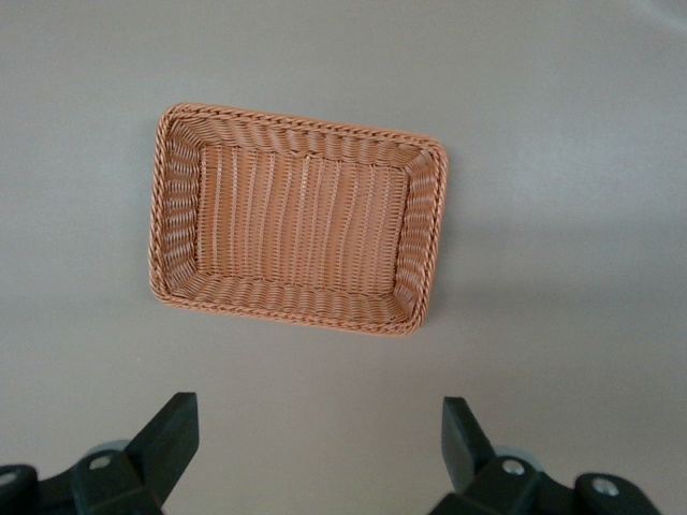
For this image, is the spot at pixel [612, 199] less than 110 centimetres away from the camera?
yes
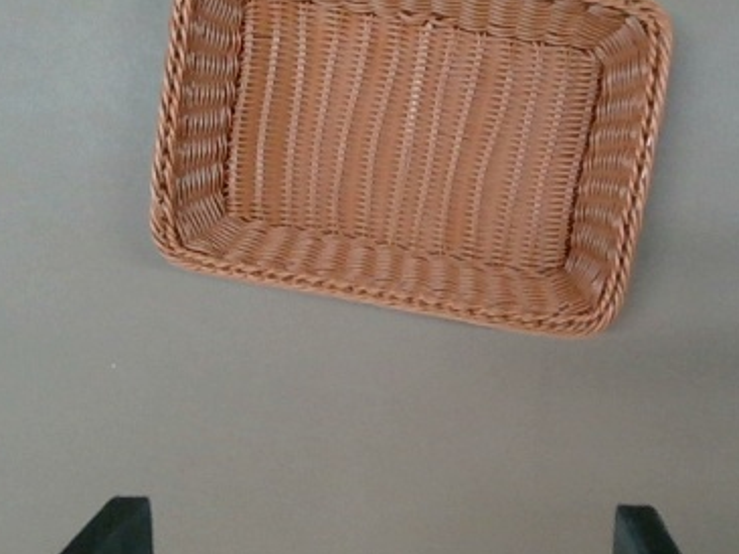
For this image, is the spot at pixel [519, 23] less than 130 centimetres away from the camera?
yes
